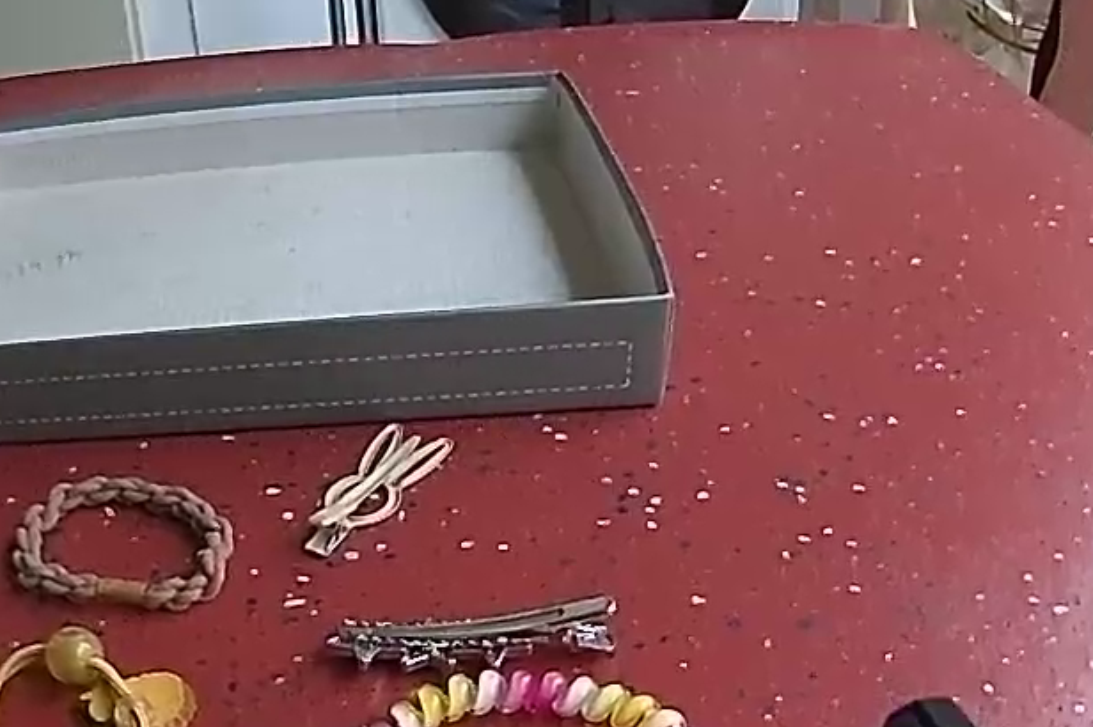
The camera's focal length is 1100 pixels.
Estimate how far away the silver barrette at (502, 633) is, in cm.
24.9
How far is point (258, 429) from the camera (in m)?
0.32
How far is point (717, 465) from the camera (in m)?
0.29
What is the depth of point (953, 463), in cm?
28.6
